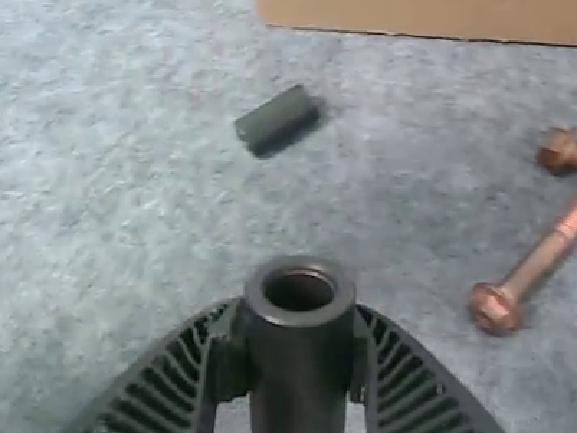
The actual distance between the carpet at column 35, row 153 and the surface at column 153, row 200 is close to 0.069 m.
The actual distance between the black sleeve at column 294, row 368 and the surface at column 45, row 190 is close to 0.221 m.
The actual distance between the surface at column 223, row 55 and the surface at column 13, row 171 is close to 0.112 m.
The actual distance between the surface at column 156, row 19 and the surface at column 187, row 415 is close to 0.285 m.
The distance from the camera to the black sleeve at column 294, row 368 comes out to 0.114 m.
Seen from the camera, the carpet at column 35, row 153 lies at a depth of 0.314 m.
